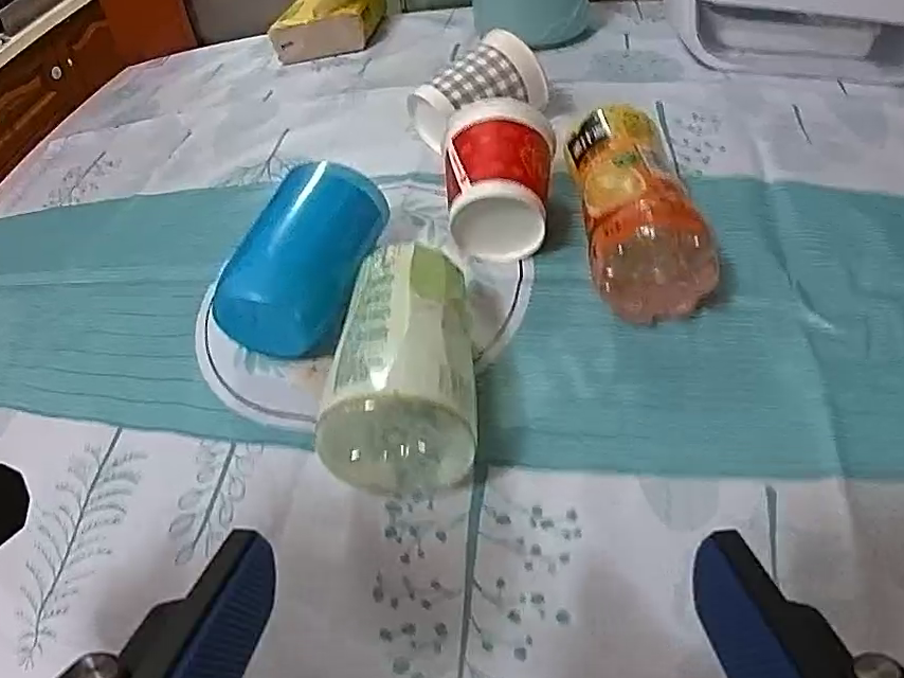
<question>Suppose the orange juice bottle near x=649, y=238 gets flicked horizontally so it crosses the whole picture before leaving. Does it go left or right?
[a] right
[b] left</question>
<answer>[b]</answer>
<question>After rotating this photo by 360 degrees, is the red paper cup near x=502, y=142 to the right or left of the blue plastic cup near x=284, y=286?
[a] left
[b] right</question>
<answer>[b]</answer>
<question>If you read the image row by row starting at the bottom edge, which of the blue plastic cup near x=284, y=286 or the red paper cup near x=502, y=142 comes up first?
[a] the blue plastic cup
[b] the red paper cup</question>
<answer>[a]</answer>
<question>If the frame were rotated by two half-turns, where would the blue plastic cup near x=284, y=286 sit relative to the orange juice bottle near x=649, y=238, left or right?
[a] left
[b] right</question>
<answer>[a]</answer>
